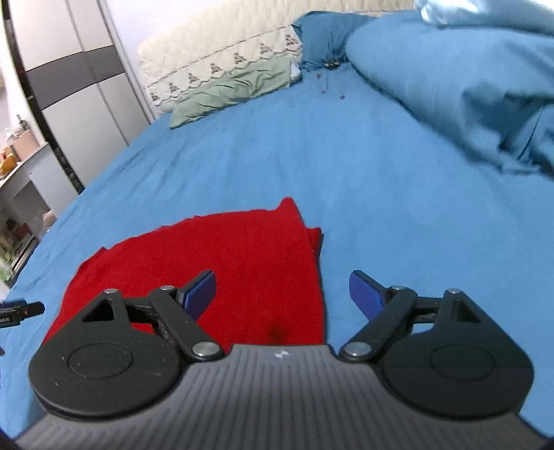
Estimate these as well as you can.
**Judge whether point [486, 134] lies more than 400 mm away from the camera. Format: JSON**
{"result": false}

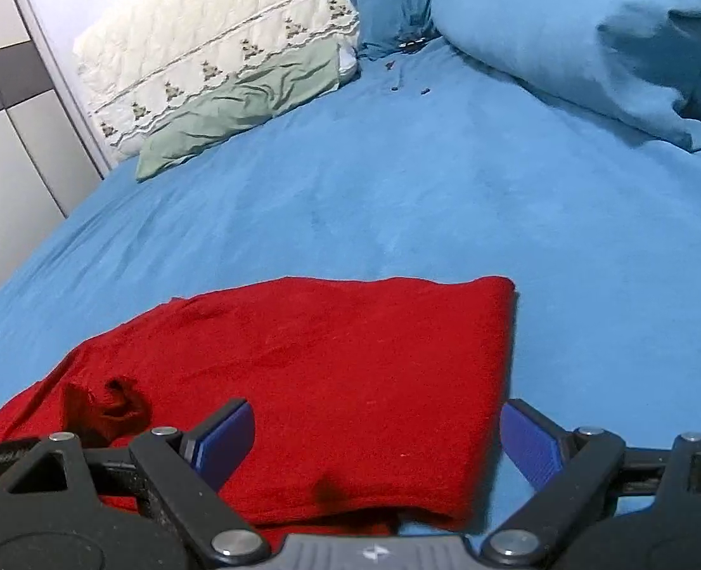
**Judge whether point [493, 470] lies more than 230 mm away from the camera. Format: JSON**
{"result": false}

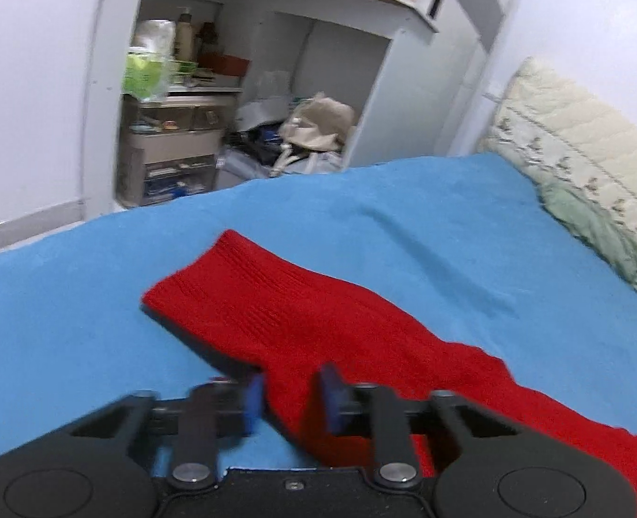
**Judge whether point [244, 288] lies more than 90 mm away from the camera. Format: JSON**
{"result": true}

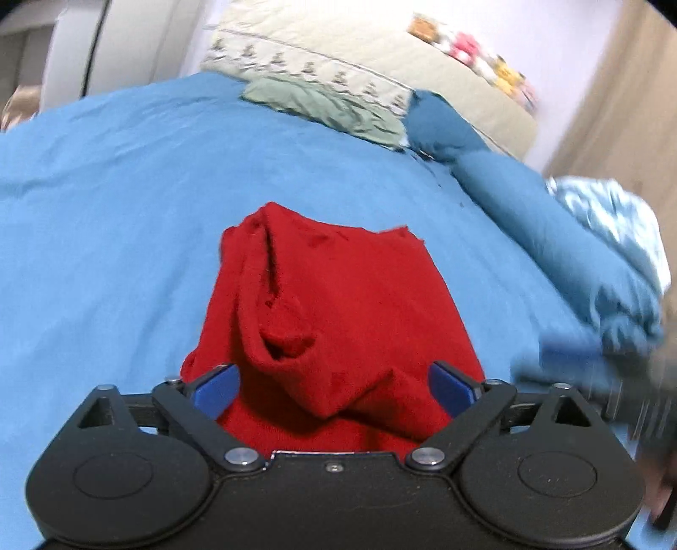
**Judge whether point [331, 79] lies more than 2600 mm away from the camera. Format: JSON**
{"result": false}

